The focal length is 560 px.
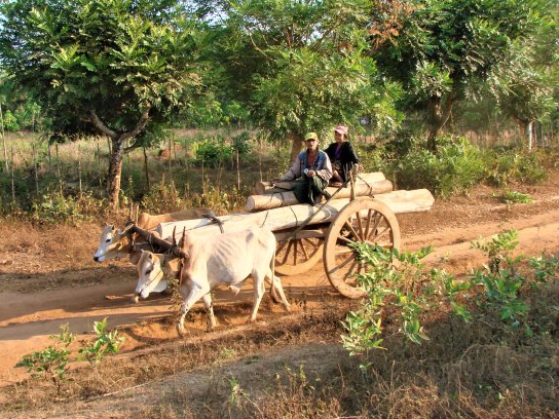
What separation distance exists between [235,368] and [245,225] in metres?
2.22

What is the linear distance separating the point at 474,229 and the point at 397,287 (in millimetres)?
6312

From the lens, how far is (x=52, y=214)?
35.0 feet

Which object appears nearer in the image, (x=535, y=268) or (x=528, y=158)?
(x=535, y=268)

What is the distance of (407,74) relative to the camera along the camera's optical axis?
13.4 m

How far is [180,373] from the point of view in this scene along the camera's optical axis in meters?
5.57

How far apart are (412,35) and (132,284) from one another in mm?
8312

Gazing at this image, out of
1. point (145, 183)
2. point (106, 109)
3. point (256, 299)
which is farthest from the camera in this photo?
point (145, 183)

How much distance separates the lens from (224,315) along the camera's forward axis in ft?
24.2

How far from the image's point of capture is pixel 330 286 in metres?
8.40

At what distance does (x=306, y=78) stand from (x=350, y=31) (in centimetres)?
157

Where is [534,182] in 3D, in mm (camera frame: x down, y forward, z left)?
(-730, 14987, -6834)

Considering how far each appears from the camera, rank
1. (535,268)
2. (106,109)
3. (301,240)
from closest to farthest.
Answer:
1. (535,268)
2. (301,240)
3. (106,109)

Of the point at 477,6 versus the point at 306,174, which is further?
the point at 477,6

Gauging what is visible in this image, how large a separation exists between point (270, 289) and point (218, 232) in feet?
3.70

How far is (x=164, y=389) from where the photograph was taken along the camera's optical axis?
5057 mm

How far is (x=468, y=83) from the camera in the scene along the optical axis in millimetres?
14056

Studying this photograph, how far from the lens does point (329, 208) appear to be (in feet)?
25.4

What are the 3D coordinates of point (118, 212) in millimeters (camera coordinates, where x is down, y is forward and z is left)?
(51, 11126, 3230)

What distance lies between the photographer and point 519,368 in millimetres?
4551

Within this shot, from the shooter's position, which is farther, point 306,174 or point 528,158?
point 528,158

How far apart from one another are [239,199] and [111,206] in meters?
2.70

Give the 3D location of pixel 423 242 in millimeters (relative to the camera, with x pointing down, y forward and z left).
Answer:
(620, 10384, -2682)
